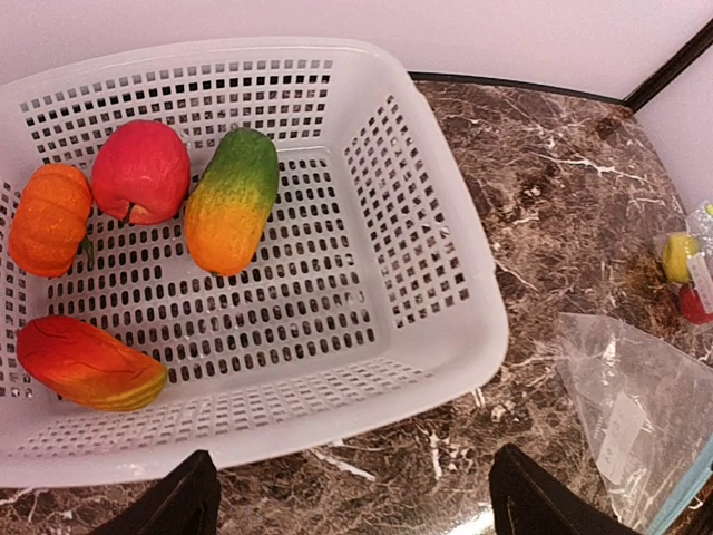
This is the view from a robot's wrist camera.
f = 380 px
depth reading for the spot at pixel column 442, row 81 ... 43cm.
dist the spot at pixel column 344, row 198 to the spot at pixel column 442, row 81 ... 24cm.
viewer distance to the spot at pixel column 518, row 396 ... 31cm.
camera-to-spot at pixel column 201, row 18 distance ... 29cm.
the spot at pixel column 62, row 323 z distance from camera ... 20cm.
the spot at pixel column 344, row 198 distance from viewpoint ... 32cm.
